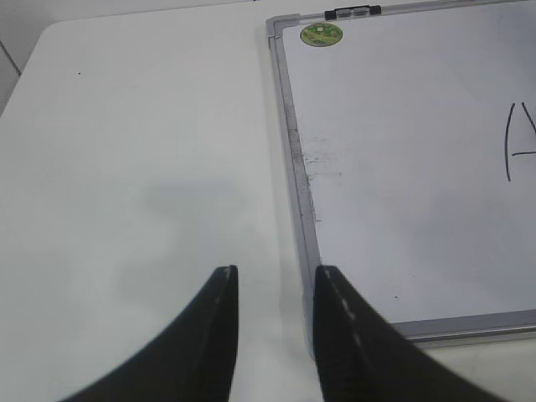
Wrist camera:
the board at (414,110) separation from fingertips:
37.7 centimeters.
